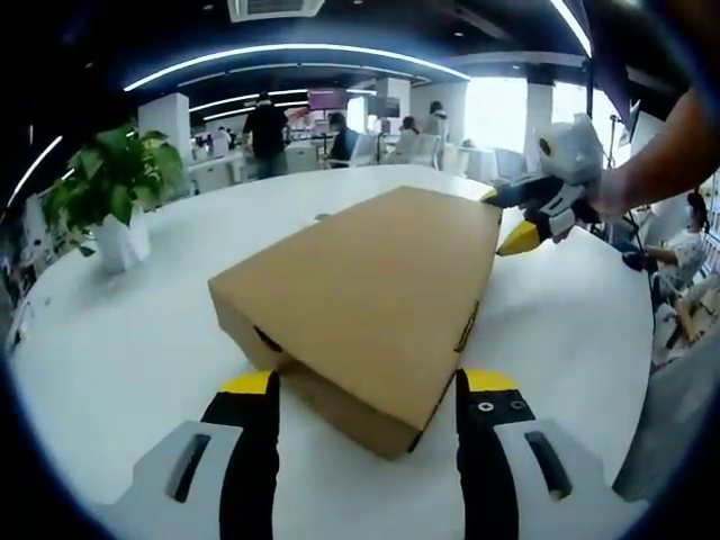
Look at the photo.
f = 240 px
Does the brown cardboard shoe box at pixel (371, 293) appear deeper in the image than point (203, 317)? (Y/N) N
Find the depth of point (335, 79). ~4.81 m
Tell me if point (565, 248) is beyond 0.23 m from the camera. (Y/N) Y
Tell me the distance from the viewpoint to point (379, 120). ~3.25 m
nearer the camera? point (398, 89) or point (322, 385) point (322, 385)
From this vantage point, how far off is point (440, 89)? ~4.63 m
